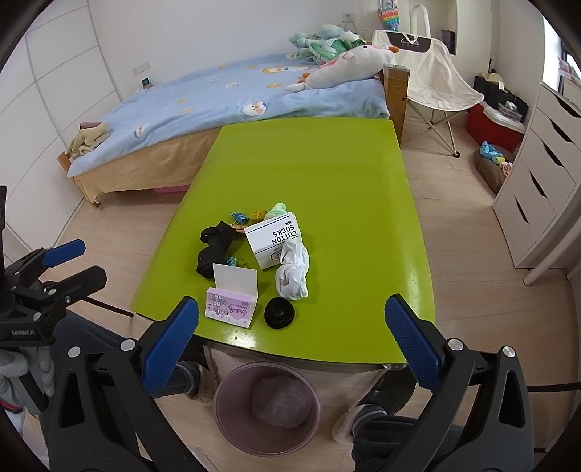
At what distance from the camera does the blue-blanketed bed @ (203, 98) appear? If it isn't there, say 'NOT_FOUND'. around 86.0 cm
Tell me how far it is between the spot at (408, 150) and the spot at (321, 46). around 76.9 cm
which is nearer, the spot at (211, 125) or the plush toy @ (349, 66)
If it isn't there, say 'NOT_FOUND'. the plush toy @ (349, 66)
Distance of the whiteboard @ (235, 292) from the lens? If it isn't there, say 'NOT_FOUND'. NOT_FOUND
Tell me the distance from the camera to the spot at (118, 107). around 119.3 cm
